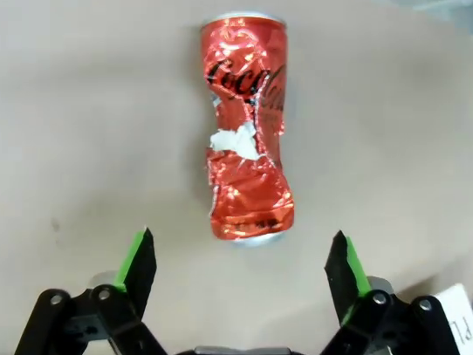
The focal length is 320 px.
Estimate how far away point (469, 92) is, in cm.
26.3
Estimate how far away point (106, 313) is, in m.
0.091
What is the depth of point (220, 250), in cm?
22.3
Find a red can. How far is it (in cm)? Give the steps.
Pixel: (245, 130)
Opposite edges: (242, 13), (252, 237)
Apparent size = √((252 − 242)² + (237 − 13)²) = 224 px
Physical size ≈ 12.2 cm
Distance from the camera = focal length × physical size / apparent size = 320 × 12.2 / 224 = 17.4 cm
